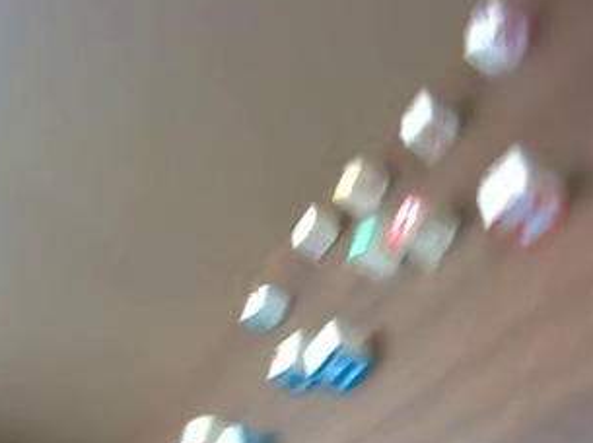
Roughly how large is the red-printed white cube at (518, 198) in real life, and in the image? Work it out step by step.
Real span ≈ 4.5 cm
Edge pixels: (489, 169), (549, 229)
Span in the image = √((549 - 489)² + (229 - 169)²) = 85 px
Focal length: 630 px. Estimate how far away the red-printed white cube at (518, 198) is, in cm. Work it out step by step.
Distance = focal length × real span / span in the image = 630 × 4.5 / 85 = 33.4 cm
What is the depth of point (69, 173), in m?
0.680
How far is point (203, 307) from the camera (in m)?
0.796
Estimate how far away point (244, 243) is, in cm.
72.2
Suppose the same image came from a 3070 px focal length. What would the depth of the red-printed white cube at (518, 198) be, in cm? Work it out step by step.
Distance = focal length × real span / span in the image = 3070 × 4.5 / 85 = 162.5 cm
